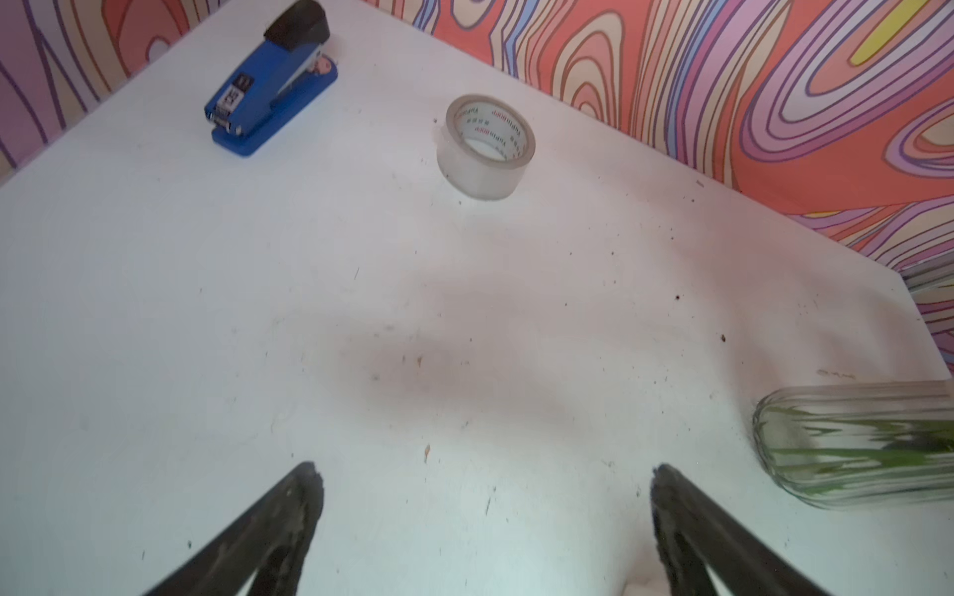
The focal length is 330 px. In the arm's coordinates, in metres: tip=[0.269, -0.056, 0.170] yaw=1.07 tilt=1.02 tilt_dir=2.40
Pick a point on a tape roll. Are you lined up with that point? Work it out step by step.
Tape roll: pixel (475, 160)
Spot straight below the gripper: (397, 487)
Offset right in the image ≈ 0.037 m
Offset up in the image ≈ 0.255 m
Image right, in the arm's axes = (cos(yaw), sin(yaw)) = (cos(1.07), sin(1.07)) = (0.480, 0.877)
Image up, in the arm's axes = (-sin(yaw), cos(yaw)) = (-0.877, 0.480)
Move = offset right · image right + offset up · image up = 0.037 · (0.480, 0.877) + 0.255 · (-0.877, 0.480) = (-0.206, 0.155) m
Target = tip + move = (0.269, -0.056) + (-0.206, 0.155) = (0.063, 0.099) m
Length of the move = √((-0.206)² + 0.155²) = 0.258 m
Lined up (within 0.02 m)? 0.258 ≥ 0.02, so no
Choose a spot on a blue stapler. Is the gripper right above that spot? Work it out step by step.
Blue stapler: pixel (276, 81)
Spot straight below the gripper: (397, 487)
Offset right in the image ≈ -0.143 m
Offset up in the image ≈ 0.290 m
Image right, in the arm's axes = (cos(yaw), sin(yaw)) = (cos(1.07), sin(1.07)) = (0.480, 0.877)
Image up, in the arm's axes = (-sin(yaw), cos(yaw)) = (-0.877, 0.480)
Move = offset right · image right + offset up · image up = -0.143 · (0.480, 0.877) + 0.290 · (-0.877, 0.480) = (-0.323, 0.014) m
Target = tip + move = (0.269, -0.056) + (-0.323, 0.014) = (-0.054, -0.042) m
Length of the move = √((-0.323)² + 0.014²) = 0.323 m
Lined up (within 0.02 m)? 0.323 ≥ 0.02, so no
